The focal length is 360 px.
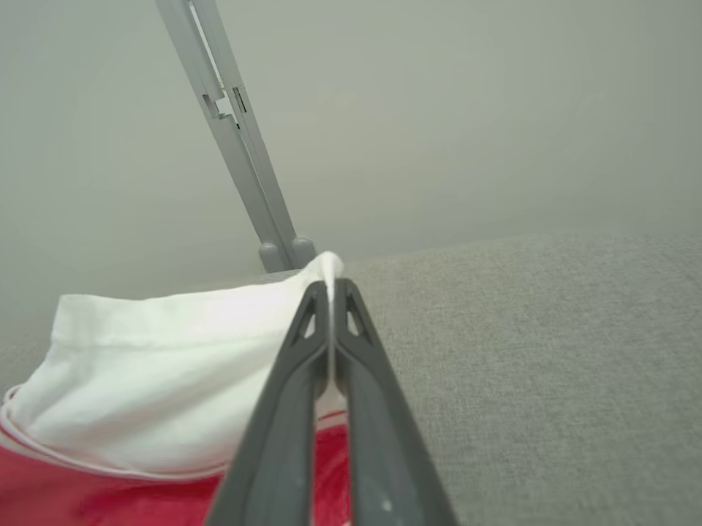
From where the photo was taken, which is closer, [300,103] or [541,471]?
[541,471]

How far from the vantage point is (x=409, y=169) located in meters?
0.56

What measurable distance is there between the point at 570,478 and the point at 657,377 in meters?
0.07

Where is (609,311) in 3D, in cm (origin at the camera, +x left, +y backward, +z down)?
(-15.5, -23.0, 2.9)

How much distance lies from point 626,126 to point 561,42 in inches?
5.87

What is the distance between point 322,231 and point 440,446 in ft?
1.62

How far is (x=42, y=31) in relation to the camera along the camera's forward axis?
1.542 ft

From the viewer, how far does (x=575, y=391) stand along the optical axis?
19.0 cm

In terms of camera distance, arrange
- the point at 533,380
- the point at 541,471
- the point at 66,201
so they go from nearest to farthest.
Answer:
the point at 541,471, the point at 533,380, the point at 66,201

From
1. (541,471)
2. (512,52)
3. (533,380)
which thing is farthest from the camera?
(512,52)

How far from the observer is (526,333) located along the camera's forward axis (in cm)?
22.7

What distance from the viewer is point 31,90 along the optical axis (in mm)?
522

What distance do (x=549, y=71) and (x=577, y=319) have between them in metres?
0.39

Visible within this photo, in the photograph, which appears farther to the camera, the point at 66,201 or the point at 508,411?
the point at 66,201

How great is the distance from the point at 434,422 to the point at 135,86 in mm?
605

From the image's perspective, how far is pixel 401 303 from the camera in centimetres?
27.5

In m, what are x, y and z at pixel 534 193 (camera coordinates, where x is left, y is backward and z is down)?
(-0.275, -0.567, -0.104)

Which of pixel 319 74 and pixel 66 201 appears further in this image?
pixel 66 201

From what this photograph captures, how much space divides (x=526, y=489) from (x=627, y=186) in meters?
0.55

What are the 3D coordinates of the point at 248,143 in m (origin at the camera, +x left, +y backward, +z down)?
(0.162, -0.559, -0.189)

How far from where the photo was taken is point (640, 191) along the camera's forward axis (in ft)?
1.81

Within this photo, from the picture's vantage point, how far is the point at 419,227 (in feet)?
2.02

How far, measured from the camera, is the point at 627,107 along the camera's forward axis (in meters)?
0.49
